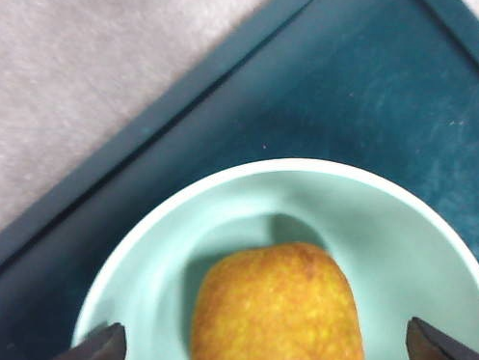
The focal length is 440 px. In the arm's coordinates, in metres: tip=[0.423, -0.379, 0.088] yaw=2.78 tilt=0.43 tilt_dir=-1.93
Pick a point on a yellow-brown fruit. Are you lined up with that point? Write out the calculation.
Yellow-brown fruit: at (277, 347)
Going straight down, the gripper lands at: (272, 328)
Error right in the image ~ 0.001 m
Error up in the image ~ -0.006 m
Image right, in the arm's axes = (cos(yaw), sin(yaw)) = (cos(2.78), sin(2.78)) = (-0.935, 0.354)
Image up, in the arm's axes = (-sin(yaw), cos(yaw)) = (-0.354, -0.935)
Move = error right * image right + error up * image up = 0.001 * (-0.935, 0.354) + (-0.006) * (-0.354, -0.935) = (0.001, 0.006) m
New position = tip + move = (0.423, -0.379) + (0.001, 0.006) = (0.424, -0.373) m
Distance to move = sqrt(0.001**2 + 0.006**2) = 0.006 m
Lined up (within 0.02 m)? 0.006 < 0.02, so yes
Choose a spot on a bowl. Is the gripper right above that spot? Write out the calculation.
Bowl: at (407, 246)
Going straight down, the gripper lands at: (272, 328)
Error right in the image ~ 0.045 m
Error up in the image ~ 0.025 m
Image right, in the arm's axes = (cos(yaw), sin(yaw)) = (cos(2.78), sin(2.78)) = (-0.935, 0.354)
Image up, in the arm's axes = (-sin(yaw), cos(yaw)) = (-0.354, -0.935)
Move = error right * image right + error up * image up = 0.045 * (-0.935, 0.354) + 0.025 * (-0.354, -0.935) = (-0.051, -0.007) m
New position = tip + move = (0.423, -0.379) + (-0.051, -0.007) = (0.372, -0.386) m
Distance to move = sqrt((-0.051)**2 + (-0.007)**2) = 0.051 m
Lined up (within 0.02 m)? 0.051 >= 0.02, so no
